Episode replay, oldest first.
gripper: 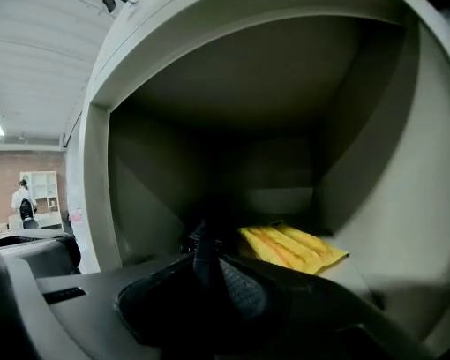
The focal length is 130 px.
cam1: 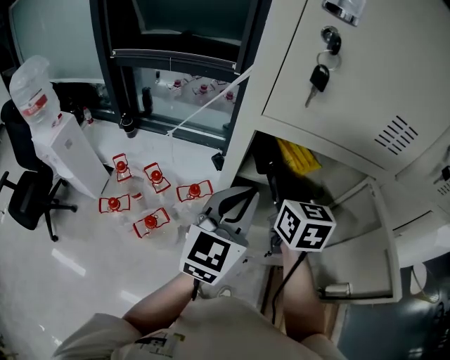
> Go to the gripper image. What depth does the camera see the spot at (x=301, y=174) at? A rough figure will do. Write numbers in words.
forty centimetres
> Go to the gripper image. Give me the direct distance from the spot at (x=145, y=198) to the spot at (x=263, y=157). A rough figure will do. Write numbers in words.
thirty-six centimetres
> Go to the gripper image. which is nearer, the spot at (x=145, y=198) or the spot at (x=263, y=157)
the spot at (x=145, y=198)
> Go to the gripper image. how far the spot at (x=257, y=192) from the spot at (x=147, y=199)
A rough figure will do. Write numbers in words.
thirty-five centimetres
